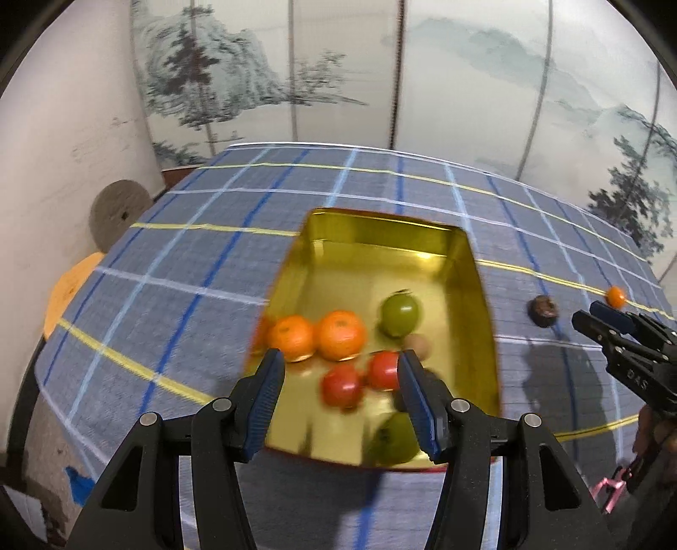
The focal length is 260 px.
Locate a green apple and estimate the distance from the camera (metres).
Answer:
(400, 315), 0.207 metres

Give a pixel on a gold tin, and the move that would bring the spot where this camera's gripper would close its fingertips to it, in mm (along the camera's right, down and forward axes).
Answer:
(474, 271), offset (130, -48, 94)

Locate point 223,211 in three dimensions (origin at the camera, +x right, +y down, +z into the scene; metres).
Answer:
(-0.178, -0.114, 0.362)

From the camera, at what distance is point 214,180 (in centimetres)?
43.9

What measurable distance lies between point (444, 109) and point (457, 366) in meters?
0.832

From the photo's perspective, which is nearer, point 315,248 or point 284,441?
point 284,441

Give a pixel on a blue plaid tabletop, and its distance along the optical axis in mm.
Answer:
(191,254), 299 mm

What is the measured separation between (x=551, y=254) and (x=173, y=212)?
63.7cm

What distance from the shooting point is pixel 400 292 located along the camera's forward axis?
0.220 m

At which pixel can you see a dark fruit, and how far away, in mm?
[544, 311], 221 mm

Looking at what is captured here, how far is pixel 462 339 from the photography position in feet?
0.733

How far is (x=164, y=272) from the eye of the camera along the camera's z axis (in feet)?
0.912

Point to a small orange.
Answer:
(616, 296)

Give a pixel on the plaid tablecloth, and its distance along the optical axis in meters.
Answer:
(178, 271), 0.279 meters

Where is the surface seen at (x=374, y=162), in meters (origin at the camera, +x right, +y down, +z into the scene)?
(0.072, -0.251, 0.483)

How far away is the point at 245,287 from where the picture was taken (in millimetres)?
264

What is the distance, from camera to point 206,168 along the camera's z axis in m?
0.487

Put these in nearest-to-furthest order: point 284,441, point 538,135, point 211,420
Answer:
point 211,420, point 284,441, point 538,135

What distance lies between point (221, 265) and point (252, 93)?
3.563 ft

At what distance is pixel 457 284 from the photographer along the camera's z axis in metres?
0.269

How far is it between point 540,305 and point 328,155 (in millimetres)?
477

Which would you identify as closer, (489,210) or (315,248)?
(315,248)

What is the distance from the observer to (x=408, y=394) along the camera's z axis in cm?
9.6
